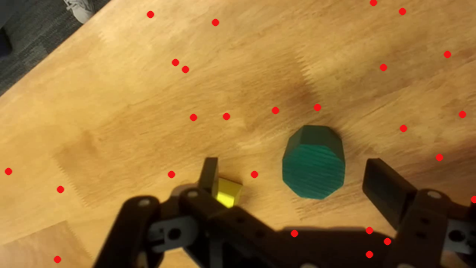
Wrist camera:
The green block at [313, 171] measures 3.7cm across.
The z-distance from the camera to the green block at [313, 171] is 16.6cm.
